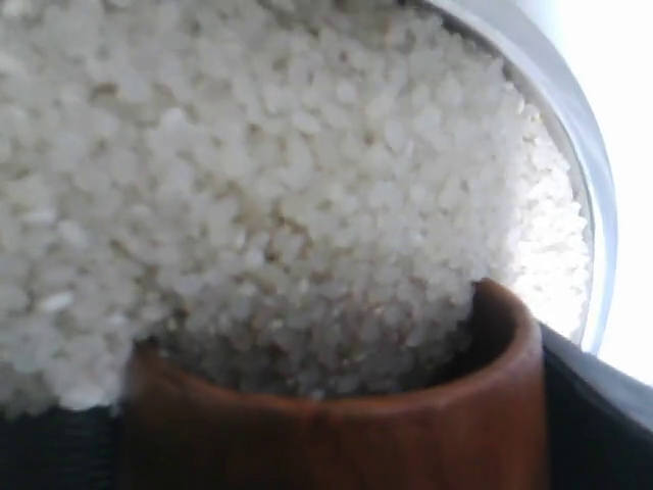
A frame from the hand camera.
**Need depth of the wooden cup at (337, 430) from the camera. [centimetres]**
6.4

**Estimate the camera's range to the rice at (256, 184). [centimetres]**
8.3

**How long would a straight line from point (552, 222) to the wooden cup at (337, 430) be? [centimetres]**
10.0

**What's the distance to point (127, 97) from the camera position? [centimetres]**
7.3

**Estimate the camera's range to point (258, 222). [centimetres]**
8.4

